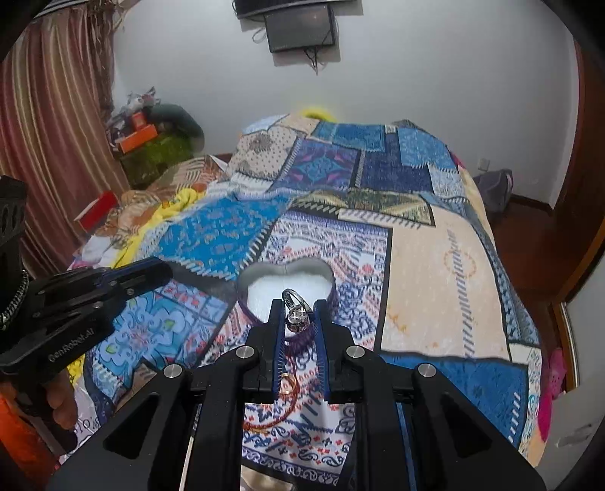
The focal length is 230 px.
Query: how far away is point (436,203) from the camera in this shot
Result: 40.0 centimeters
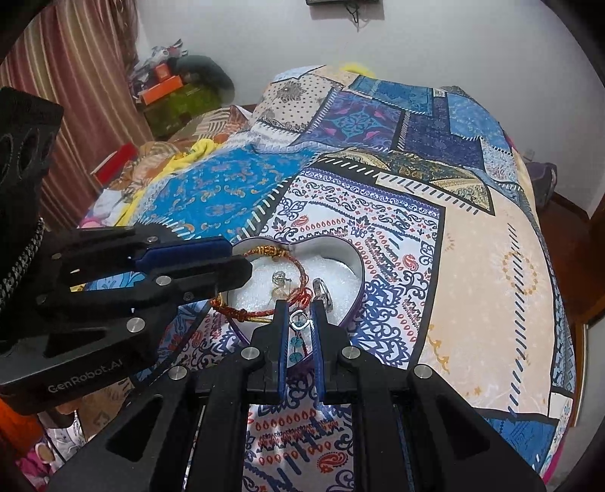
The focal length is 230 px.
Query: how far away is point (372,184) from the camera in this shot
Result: 24.8 centimeters
